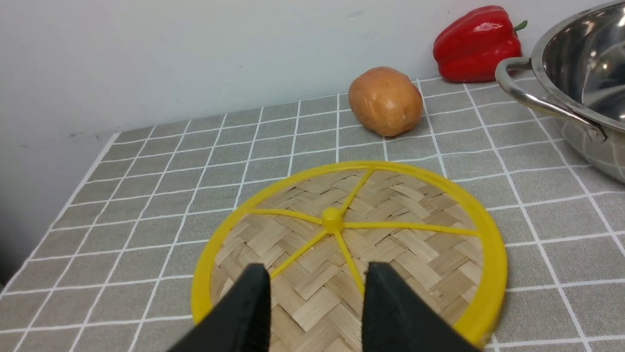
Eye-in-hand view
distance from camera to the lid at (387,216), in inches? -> 12.9 inches
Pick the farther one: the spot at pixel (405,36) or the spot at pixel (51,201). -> the spot at pixel (51,201)
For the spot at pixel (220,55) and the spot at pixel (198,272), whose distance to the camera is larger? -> the spot at pixel (220,55)
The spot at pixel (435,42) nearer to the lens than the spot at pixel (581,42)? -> no
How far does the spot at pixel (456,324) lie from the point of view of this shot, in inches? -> 10.4 inches
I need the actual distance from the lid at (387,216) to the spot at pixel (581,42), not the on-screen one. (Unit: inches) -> 10.5 inches
